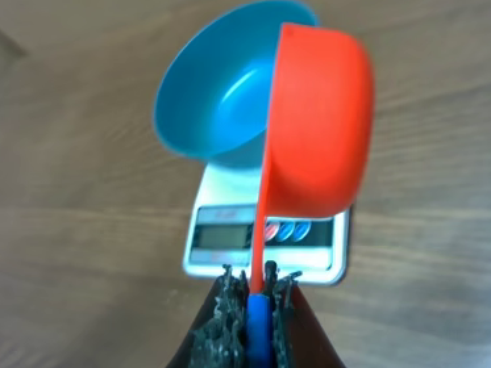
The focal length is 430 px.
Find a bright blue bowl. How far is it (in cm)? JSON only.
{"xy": [212, 99], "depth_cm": 44.2}
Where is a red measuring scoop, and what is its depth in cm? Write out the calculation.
Pixel: (323, 84)
Edges: (264, 157), (363, 169)
Span in pixels = √((363 - 264)² + (169 - 157)²) = 100 px
True span ≈ 2.8 cm
Depth = focal length · true span / span in pixels = 430 · 2.8 / 100 = 12.0 cm
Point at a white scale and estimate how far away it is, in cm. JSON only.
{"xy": [306, 242], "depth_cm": 34.1}
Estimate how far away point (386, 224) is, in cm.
33.6
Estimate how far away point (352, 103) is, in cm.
11.4
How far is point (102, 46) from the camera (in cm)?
77.8
